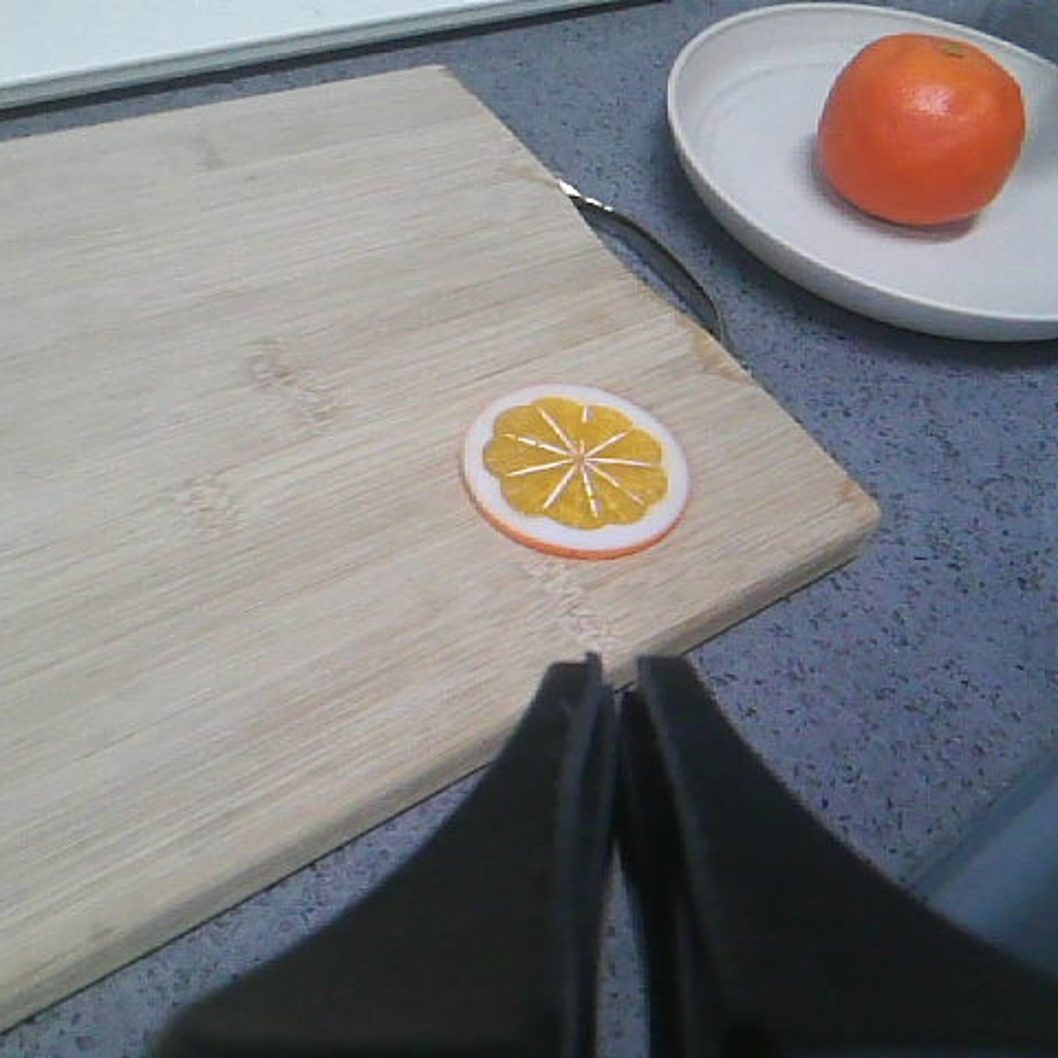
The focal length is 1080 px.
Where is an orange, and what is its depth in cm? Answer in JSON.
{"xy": [920, 131], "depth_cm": 36.6}
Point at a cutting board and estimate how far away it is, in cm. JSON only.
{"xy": [225, 622], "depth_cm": 23.5}
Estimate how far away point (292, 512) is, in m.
0.256
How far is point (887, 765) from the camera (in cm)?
25.7
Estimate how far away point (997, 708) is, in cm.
27.3
